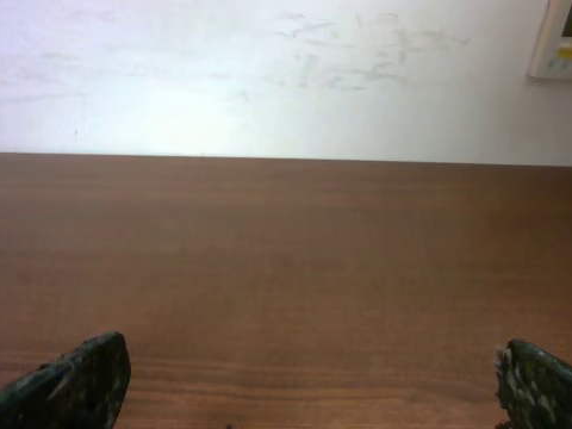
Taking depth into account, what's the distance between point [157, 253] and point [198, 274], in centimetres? about 6.1 cm
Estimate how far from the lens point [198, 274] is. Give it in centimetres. about 38.5 cm
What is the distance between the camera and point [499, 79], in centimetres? about 54.7 cm
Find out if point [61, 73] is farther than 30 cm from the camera yes
